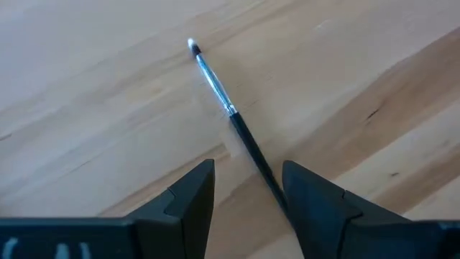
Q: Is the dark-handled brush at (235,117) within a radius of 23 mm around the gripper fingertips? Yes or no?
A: No
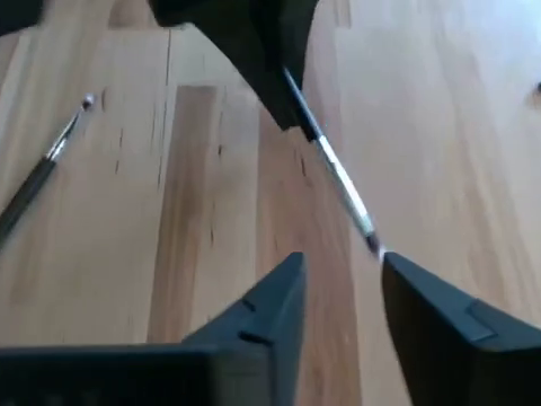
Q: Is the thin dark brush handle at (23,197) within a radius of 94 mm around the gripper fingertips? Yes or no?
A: No
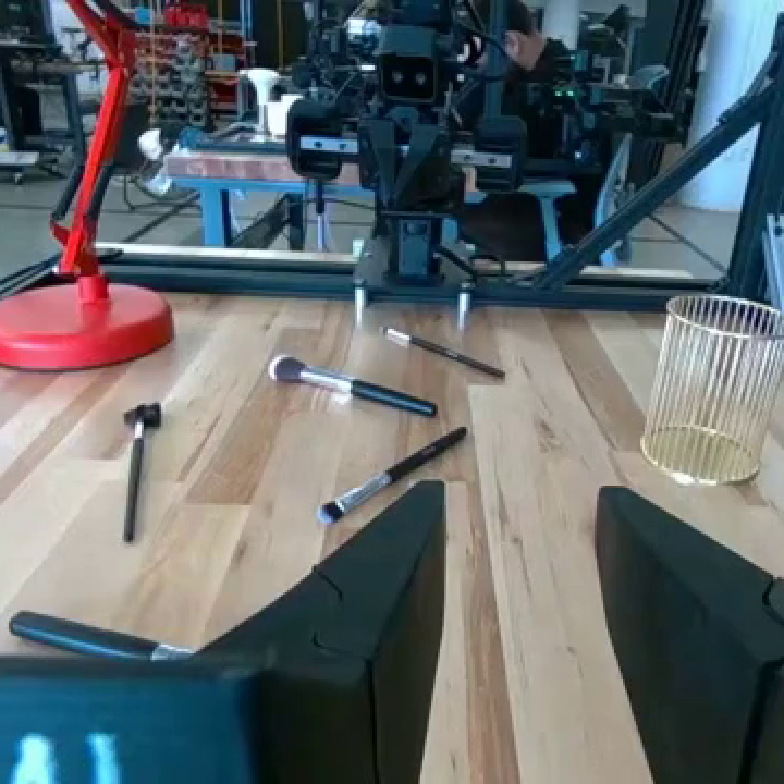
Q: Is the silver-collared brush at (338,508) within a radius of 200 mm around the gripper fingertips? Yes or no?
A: No
